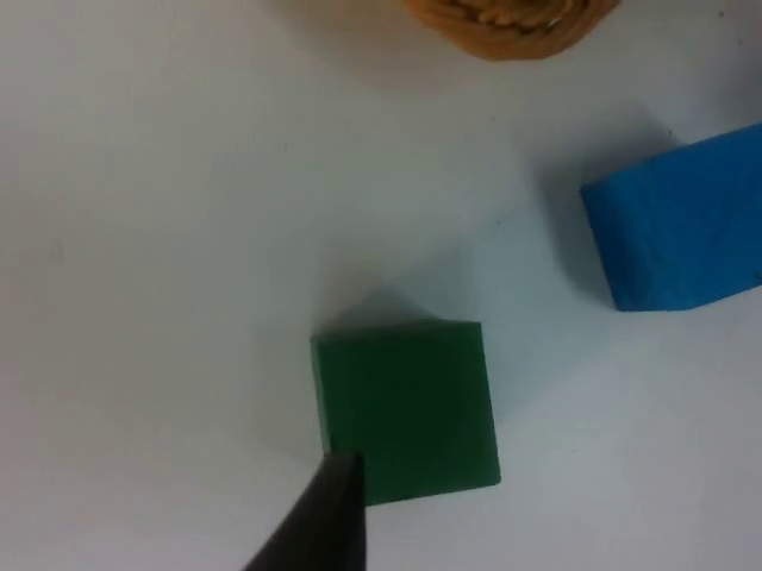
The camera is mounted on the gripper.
For my lab report, what is the width of the green cube at (405, 405)? A rough figure will do. 5 cm
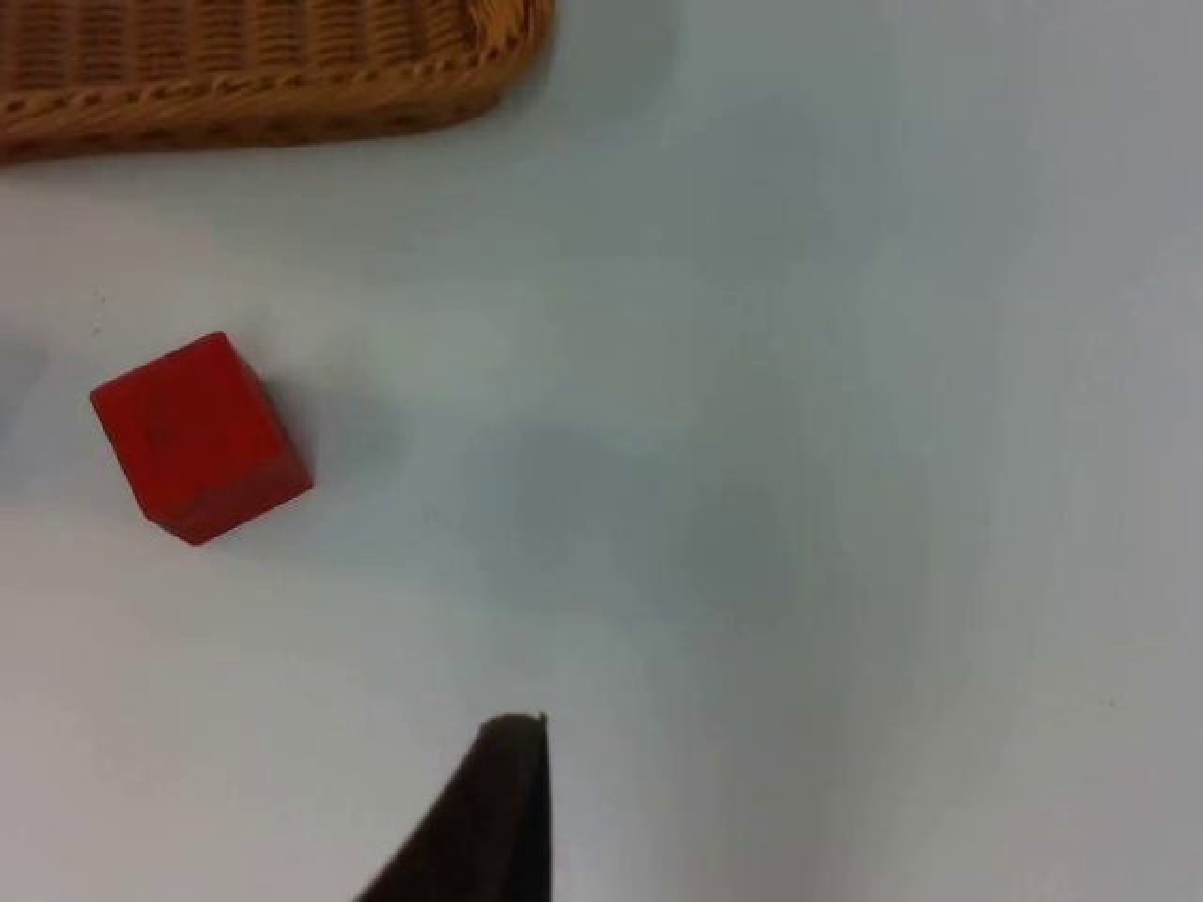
For my lab report, what is the width of the red cube at (198, 435)? A rough figure will do. 5 cm
